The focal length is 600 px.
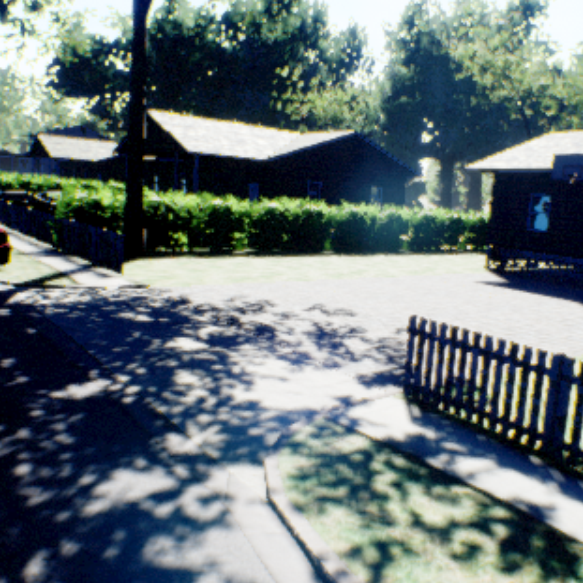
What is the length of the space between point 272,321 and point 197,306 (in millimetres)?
2237

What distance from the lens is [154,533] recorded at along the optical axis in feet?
17.1

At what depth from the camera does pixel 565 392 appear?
6.60m

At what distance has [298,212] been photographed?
29.1 m

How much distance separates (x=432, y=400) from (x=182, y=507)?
4451 mm

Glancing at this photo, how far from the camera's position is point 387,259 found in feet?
92.9

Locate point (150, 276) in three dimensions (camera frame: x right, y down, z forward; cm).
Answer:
(-422, -46, 1914)

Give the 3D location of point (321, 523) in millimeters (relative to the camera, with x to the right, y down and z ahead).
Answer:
(286, 2030, 5243)

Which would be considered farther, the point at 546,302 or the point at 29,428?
the point at 546,302

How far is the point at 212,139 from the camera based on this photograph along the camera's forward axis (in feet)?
110

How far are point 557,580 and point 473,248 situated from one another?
113ft

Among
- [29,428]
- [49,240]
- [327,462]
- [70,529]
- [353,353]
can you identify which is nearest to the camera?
[70,529]

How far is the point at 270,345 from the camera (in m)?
11.5

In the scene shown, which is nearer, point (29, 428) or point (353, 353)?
point (29, 428)

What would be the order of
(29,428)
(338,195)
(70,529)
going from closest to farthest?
(70,529) < (29,428) < (338,195)

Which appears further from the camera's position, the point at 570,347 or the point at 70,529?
the point at 570,347

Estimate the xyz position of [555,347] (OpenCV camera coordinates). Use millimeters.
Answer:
(5765, 1221, 12444)

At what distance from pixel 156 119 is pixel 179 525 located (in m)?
31.5

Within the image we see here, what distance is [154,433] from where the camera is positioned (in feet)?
23.8

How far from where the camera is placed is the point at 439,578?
4506mm

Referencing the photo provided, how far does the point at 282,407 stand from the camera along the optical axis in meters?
8.14

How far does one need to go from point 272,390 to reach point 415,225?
87.6 ft

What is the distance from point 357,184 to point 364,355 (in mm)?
27829
